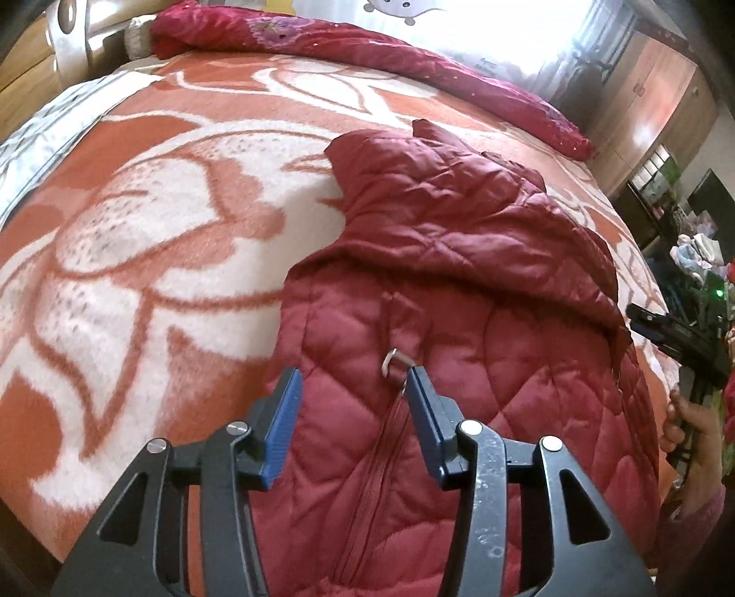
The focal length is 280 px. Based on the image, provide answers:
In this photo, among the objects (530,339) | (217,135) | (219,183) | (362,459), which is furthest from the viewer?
(217,135)

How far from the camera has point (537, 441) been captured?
0.530ft

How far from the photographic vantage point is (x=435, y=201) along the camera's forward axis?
224 millimetres

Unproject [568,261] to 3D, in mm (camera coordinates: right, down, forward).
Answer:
(229, -42, 237)

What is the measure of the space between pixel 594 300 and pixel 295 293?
316 millimetres

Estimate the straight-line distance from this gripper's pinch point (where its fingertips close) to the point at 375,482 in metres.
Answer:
0.07

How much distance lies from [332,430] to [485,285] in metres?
0.17

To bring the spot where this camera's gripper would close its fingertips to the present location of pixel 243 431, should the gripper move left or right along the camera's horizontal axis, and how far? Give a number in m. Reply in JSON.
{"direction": "left", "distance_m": 0.032}

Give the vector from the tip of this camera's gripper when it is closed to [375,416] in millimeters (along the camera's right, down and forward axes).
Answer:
(13, 33, 25)

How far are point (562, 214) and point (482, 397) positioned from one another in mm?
235

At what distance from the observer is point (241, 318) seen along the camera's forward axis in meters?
0.20

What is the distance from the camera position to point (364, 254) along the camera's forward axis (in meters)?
0.20

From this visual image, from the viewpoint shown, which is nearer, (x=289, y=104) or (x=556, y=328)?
(x=556, y=328)

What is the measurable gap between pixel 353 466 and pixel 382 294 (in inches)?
4.41

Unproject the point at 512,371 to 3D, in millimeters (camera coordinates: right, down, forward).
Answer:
(122, 54, 189)

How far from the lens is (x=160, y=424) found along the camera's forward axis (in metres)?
0.14

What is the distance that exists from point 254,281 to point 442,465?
20.2cm

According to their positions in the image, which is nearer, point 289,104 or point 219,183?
point 219,183

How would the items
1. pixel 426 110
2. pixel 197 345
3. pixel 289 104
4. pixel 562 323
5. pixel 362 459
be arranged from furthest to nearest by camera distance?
pixel 426 110, pixel 289 104, pixel 562 323, pixel 197 345, pixel 362 459

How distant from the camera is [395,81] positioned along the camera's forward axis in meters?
0.64

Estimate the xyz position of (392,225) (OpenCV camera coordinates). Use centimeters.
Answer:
(3.1, -5.9, 21.5)

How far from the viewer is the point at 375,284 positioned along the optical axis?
203mm

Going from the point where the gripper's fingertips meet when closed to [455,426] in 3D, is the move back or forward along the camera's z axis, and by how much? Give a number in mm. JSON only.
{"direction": "back", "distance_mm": 53}

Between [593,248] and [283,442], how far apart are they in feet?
1.30

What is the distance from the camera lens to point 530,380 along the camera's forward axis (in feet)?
0.62

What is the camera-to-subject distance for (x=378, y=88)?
55.9 cm
